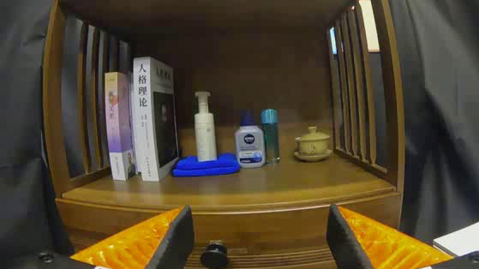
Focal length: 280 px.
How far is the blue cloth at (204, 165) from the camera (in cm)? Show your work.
Real size ~ 13.0 cm
Edge pixels: (173, 167), (238, 163)
Apparent size = sqrt((238 - 173)**2 + (167 - 163)**2) = 65 px
Depth = focal length * real size / apparent size = 280 * 13.0 / 65 = 56.0 cm
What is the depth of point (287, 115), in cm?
70.5
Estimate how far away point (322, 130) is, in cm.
70.5
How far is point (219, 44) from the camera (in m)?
0.71
